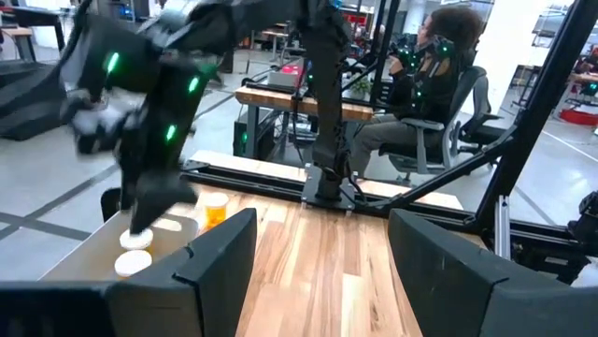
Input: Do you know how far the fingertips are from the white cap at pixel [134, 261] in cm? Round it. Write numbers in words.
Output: Forty centimetres.
